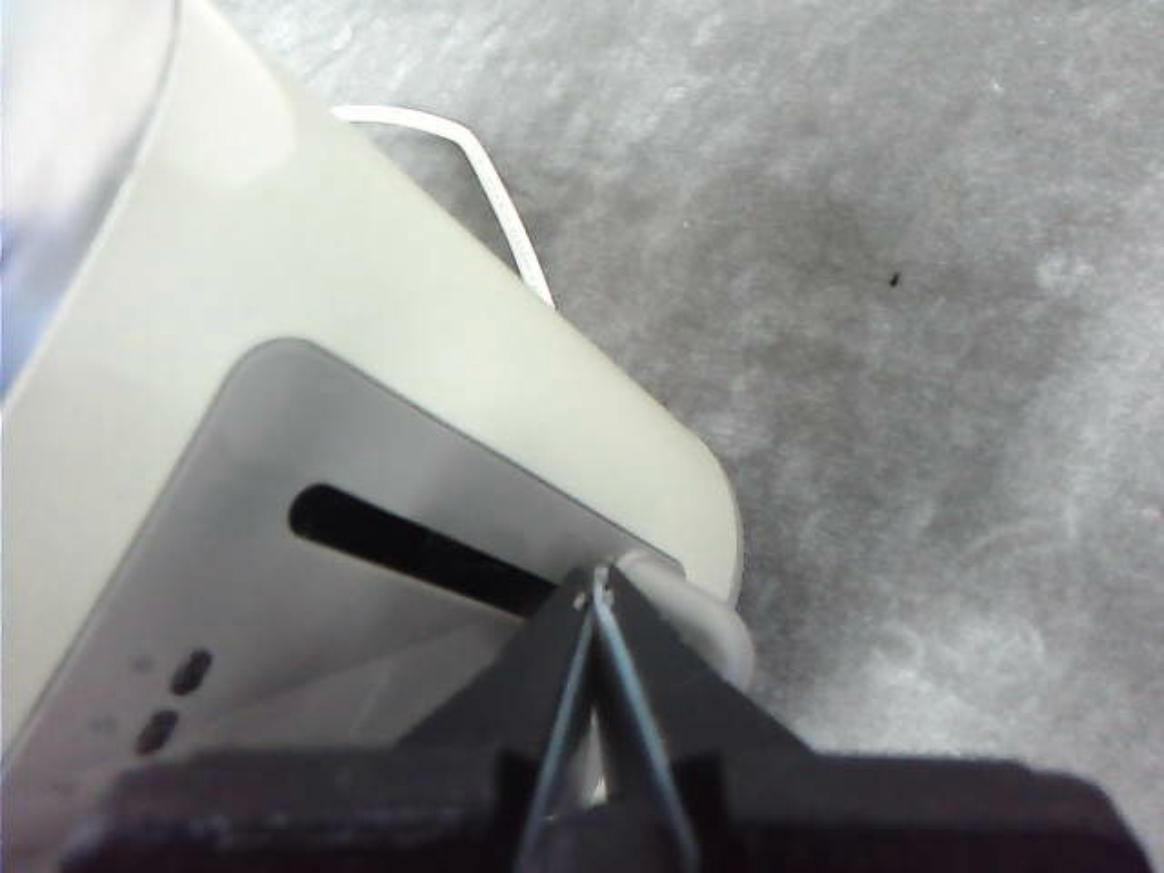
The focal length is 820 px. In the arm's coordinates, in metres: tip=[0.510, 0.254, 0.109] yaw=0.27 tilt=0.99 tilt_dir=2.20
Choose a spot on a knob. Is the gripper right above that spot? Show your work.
Knob: at (706, 628)
Where the gripper would land: (769, 728)
Gap right in the image ≈ 0.005 m, ignoring height (the point only appears left of the landing spot because of the viewpoint)
Gap up in the image ≈ 0.008 m
Image right, in the arm's axes = (cos(yaw), sin(yaw)) = (cos(0.27), sin(0.27)) = (0.964, 0.267)
Image up, in the arm's axes = (-sin(yaw), cos(yaw)) = (-0.267, 0.964)
Move = gap right × image right + gap up × image up = 0.005 × (0.964, 0.267) + 0.008 × (-0.267, 0.964) = (0.003, 0.009) m
Target = tip + move = (0.510, 0.254) + (0.003, 0.009) = (0.513, 0.263) m
Distance to move = √(0.003² + 0.009²) = 0.009 m
Lined up (within 0.02 m)? 0.009 < 0.02, so yes
